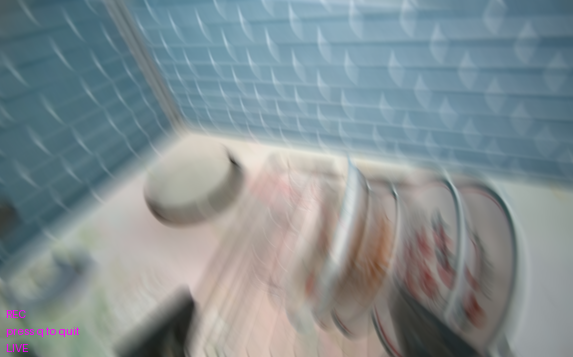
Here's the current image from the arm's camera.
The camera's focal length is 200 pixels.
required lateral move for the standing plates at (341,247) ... Right
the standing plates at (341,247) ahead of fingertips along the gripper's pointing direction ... 7 cm
